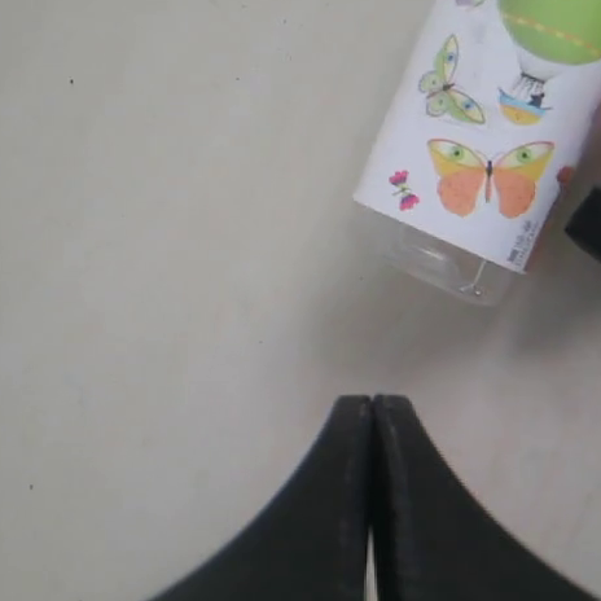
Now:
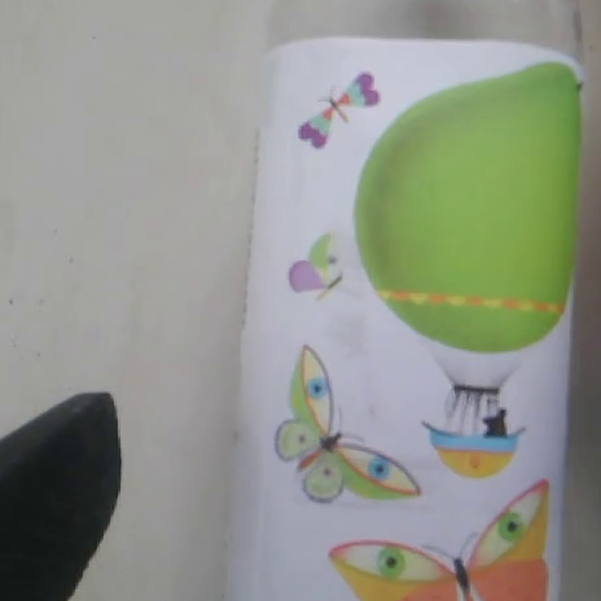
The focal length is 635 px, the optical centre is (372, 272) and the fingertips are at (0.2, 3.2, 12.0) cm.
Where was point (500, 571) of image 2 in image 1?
[510, 175]
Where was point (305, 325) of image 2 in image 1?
[456, 23]
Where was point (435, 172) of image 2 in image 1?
out of view
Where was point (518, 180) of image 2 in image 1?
out of view
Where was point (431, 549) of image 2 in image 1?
[479, 153]
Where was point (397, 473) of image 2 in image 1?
[475, 110]
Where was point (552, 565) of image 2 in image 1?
[539, 191]
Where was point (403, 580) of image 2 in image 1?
[459, 163]
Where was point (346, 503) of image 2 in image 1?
[445, 119]
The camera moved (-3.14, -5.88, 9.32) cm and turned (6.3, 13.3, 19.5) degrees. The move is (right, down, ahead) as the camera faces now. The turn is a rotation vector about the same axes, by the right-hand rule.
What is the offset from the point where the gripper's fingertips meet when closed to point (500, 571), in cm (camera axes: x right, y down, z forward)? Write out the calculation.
Match in image 1: (510, 175)
Lens distortion: small
With the camera's turn undone = (510, 175) rotated by (-6.3, -13.3, -19.5) degrees = (335, 231)
Disparity in y = 231 - 571 = -340 px
Pixels from centre = 231 - 272 = -41 px
Depth = (focal length × move down - pixels from centre × move ahead) / disparity = (635 × (-5.88) - (-41) × 9.32) / (-340) = (-3733.8 - (-382.12)) / (-340) = -3351.68 / (-340) = 9.9 cm
Right of the camera = (x - centre x) × depth / focal length = (500 - 372) × 9.9 / 635 = 2.0 cm
Down from the camera = (y - centre y) × depth / focal length = (571 - 272) × 9.9 / 635 = 4.7 cm
Offset = (right, down, depth) - fingertips = (2.0, 4.7, 9.9) - (0.2, 3.2, 12.0) = (1.8, 1.5, -2.1) cm
Is that point where the fingertips would close? yes
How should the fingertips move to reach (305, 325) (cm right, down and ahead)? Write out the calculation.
Match in image 1: (456, 23)
Lens distortion: small
With the camera's turn undone = (456, 23) rotated by (-6.3, -13.3, -19.5) degrees = (236, 109)
Disparity in y = 109 - 325 = -216 px
Pixels from centre = 109 - 272 = -163 px
Depth = (focal length × move down - pixels from centre × move ahead) / disparity = (635 × (-5.88) - (-163) × 9.32) / (-216) = (-3733.8 - (-1519.16)) / (-216) = -2214.64 / (-216) = 10.3 cm
Right of the camera = (x - centre x) × depth / focal length = (305 - 372) × 10.3 / 635 = -1.1 cm
Down from the camera = (y - centre y) × depth / focal length = (325 - 272) × 10.3 / 635 = 0.9 cm
Offset = (right, down, depth) - fingertips = (-1.1, 0.9, 10.3) - (0.2, 3.2, 12.0) = (-1.3, -2.3, -1.7) cm
Is that point where the fingertips would close? no
